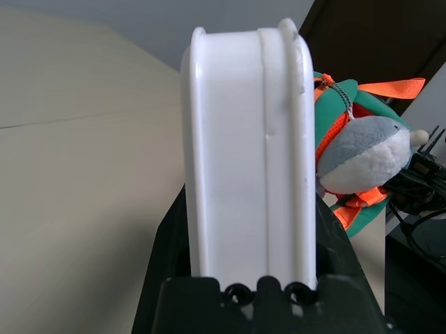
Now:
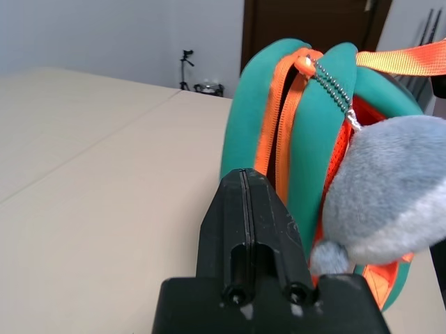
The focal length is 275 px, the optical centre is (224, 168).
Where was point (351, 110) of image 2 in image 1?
moved
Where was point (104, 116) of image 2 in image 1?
[154, 89]
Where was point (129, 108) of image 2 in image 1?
[175, 92]
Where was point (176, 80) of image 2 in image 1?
hidden
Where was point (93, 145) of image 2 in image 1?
[142, 107]
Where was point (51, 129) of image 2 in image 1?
[109, 79]
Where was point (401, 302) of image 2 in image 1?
hidden
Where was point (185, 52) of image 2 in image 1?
hidden
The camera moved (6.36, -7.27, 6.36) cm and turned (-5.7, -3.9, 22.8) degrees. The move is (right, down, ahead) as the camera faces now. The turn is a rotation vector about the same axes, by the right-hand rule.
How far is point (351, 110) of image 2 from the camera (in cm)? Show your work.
Same point in image 1: it moved, so can't triangulate
Depth by eye ≈ 16.3 cm
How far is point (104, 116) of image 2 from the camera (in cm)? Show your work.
Same point in image 1: (154, 89)
Lens distortion: small
Corrected for the turn = (154, 89) rotated by (5.7, 3.9, -22.8) degrees = (141, 91)
Parallax in x = 141 - 104 = 37 px
Pixels from centre = 141 - 224 = -83 px
Depth = (focal length * move right - pixels from centre * move ahead) / parallax = (275 * 6.36 - (-83) * 6.36) / 37 = (1749 - (-527.88)) / 37 = 2276.88 / 37 = 61.5 cm
